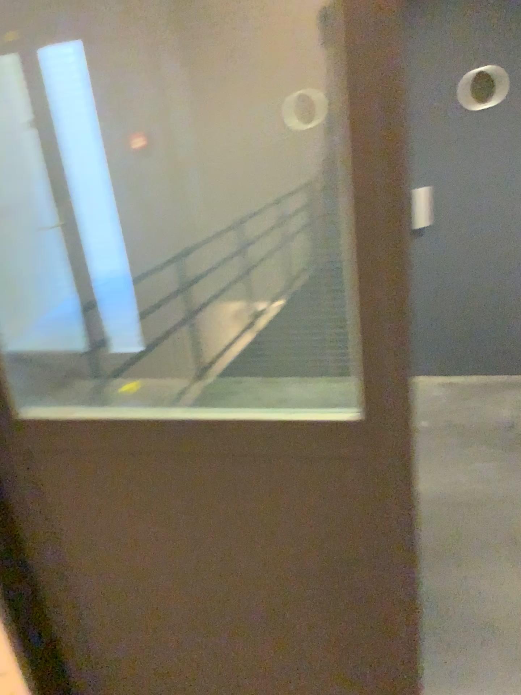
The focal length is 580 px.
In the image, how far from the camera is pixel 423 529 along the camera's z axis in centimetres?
233

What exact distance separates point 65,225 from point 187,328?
0.91 ft

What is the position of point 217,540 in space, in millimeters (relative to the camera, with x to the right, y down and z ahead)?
(-89, 421, 1217)

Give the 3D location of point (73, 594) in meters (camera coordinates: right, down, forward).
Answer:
(-0.43, 0.59, 1.35)

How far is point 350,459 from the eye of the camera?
108 centimetres

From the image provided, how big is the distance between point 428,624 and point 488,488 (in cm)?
75

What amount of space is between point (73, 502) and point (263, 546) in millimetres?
430

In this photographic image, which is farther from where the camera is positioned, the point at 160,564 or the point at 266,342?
the point at 160,564

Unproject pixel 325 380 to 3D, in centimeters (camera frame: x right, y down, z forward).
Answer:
(12, 7, 104)

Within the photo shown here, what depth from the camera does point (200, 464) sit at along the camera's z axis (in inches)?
45.3

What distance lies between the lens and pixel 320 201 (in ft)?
3.03

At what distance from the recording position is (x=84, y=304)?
3.48 ft

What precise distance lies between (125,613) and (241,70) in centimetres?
119

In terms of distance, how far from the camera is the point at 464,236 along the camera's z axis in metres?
3.12

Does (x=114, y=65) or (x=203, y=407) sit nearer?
(x=114, y=65)

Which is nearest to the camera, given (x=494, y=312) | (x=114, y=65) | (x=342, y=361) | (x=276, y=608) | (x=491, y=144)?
(x=114, y=65)

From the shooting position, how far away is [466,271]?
3.20 m

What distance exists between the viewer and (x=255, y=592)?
1.25m

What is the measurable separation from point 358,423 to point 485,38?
2.51 meters

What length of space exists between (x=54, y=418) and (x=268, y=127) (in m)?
0.71

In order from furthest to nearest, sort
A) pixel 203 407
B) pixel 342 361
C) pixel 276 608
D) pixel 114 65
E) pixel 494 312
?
1. pixel 494 312
2. pixel 276 608
3. pixel 203 407
4. pixel 342 361
5. pixel 114 65

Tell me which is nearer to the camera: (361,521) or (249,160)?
(249,160)

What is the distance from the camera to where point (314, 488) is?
1.12 meters
